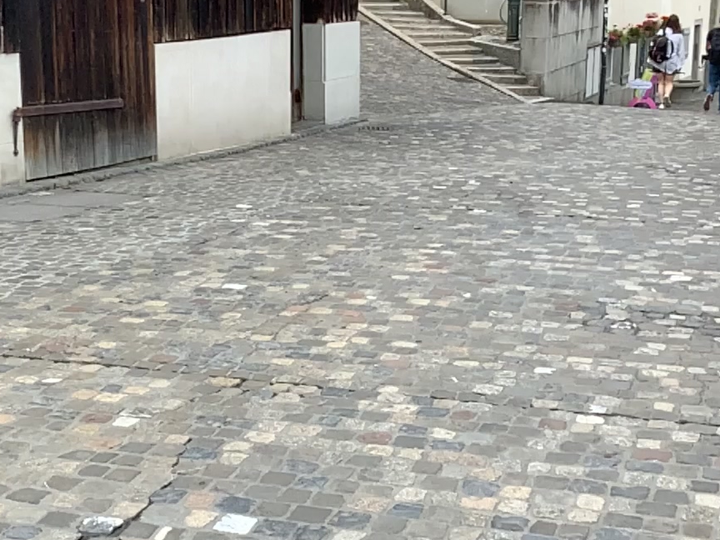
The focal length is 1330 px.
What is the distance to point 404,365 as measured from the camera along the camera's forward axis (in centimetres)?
461

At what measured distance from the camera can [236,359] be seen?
4.69 m

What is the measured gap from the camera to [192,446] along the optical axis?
383cm

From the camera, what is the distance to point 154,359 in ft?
15.4

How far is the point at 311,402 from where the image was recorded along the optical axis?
13.8 ft

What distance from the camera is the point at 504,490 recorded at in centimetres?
350
